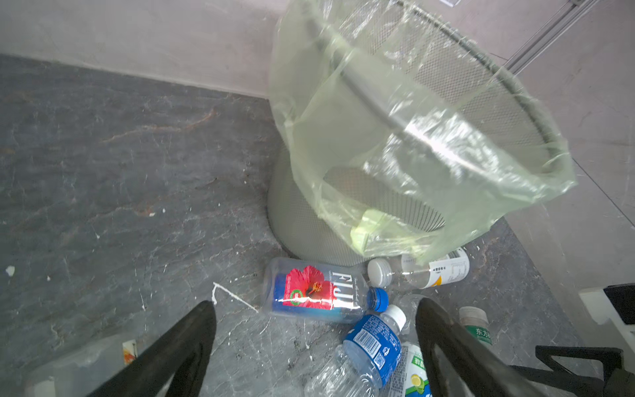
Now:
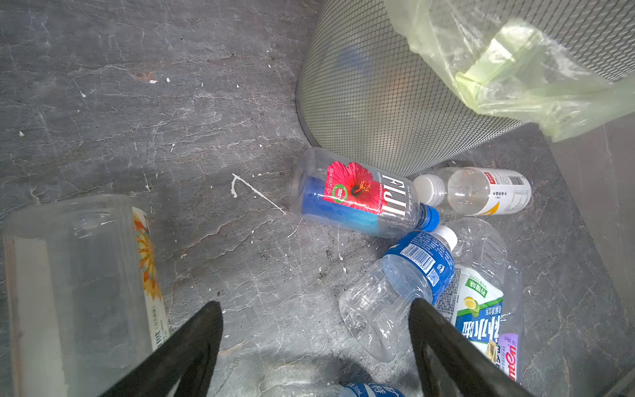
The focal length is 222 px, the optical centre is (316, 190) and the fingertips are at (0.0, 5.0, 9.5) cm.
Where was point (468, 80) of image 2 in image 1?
[358, 234]
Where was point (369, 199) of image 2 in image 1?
[321, 297]
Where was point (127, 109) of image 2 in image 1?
[130, 241]
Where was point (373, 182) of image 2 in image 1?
[324, 281]
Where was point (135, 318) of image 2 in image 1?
out of view
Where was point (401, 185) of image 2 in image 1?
[349, 279]
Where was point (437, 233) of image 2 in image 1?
[387, 313]
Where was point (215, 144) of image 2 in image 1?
[199, 258]
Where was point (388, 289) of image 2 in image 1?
[348, 372]
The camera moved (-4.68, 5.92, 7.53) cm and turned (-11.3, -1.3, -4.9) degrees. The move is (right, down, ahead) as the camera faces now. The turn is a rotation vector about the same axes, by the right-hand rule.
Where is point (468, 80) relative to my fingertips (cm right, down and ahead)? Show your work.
Same point in image 1: (358, 234)
Lens distortion: small, but non-square pixels can throw off triangulation
Depth by eye ~ 12.3 cm
Right of the camera ~ 8.4 cm
Down from the camera ~ -5.7 cm
From the fingertips = (right, down, depth) - fingertips = (8.4, -5.7, 12.3) - (0.0, 5.0, 9.5) = (8.4, -10.7, 2.8) cm
Is that point where the fingertips would close? no
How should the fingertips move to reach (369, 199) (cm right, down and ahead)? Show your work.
Same point in image 1: (321, 297)
Lens distortion: small
With the camera's turn undone = (321, 297) rotated by (11.3, 1.3, 4.9) degrees = (319, 247)
Parallax in x = 319 - 369 = -50 px
Pixels from centre = 319 - 316 = 3 px
Depth = (focal length * move right - pixels from centre * move ahead) / parallax = (222 * (-4.68) - 3 * 7.53) / (-50) = (-1038.96 - 22.59) / (-50) = -1061.55 / (-50) = 21.2 cm
Right of the camera = (x - centre x) * depth / focal length = (369 - 316) * 21.2 / 222 = 5.1 cm
Down from the camera = (y - centre y) * depth / focal length = (199 - 190) * 21.2 / 222 = 0.9 cm
From the fingertips = (right, down, depth) - fingertips = (5.1, 0.9, 21.2) - (0.0, 5.0, 9.5) = (5.1, -4.1, 11.7) cm
Is that point where the fingertips would close? no
